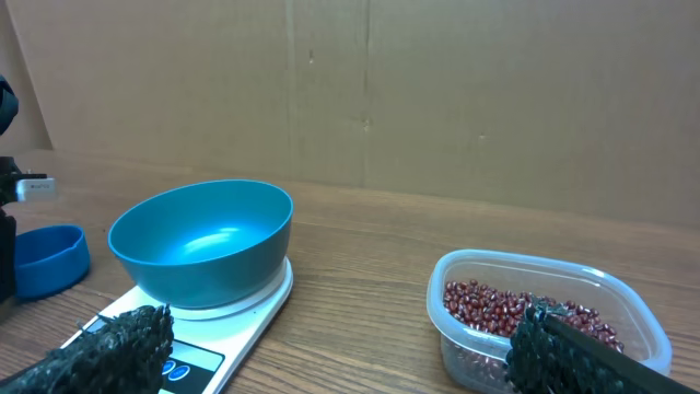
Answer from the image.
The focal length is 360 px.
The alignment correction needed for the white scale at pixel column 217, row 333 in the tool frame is 116 millimetres to the left and 170 millimetres down.
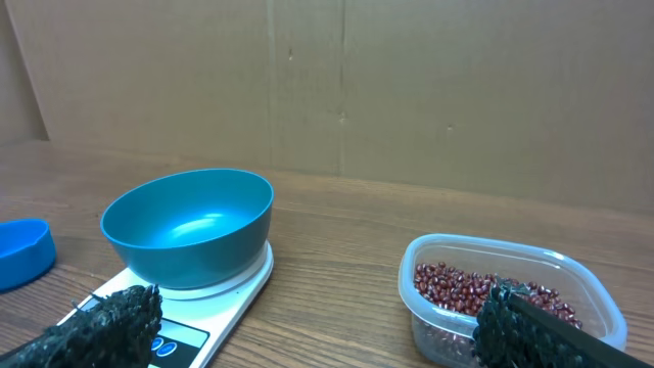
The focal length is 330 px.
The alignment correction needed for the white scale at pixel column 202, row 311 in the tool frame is 116 millimetres to the left and 170 millimetres down.
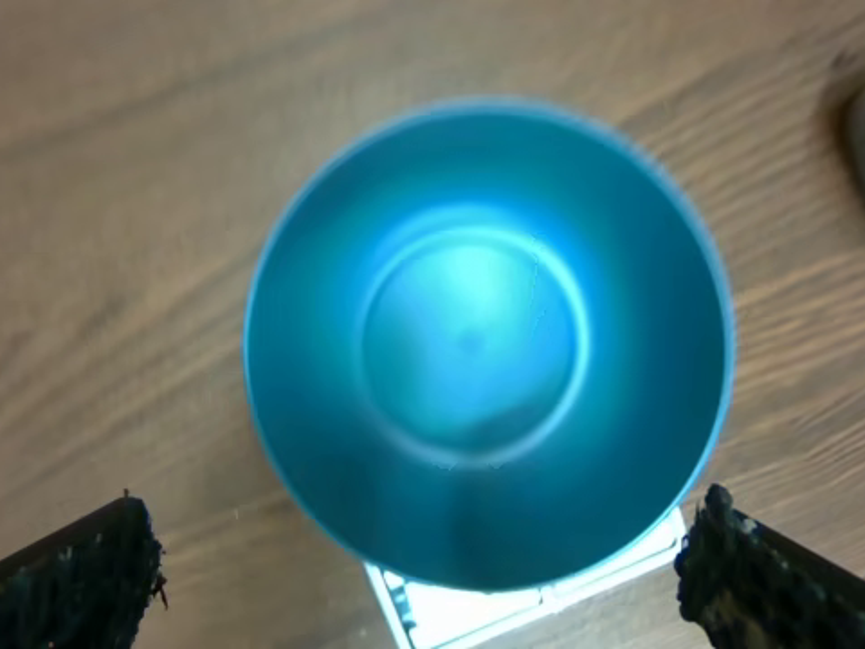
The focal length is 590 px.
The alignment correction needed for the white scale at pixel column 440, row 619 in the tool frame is 4 millimetres to the right and 180 millimetres down.
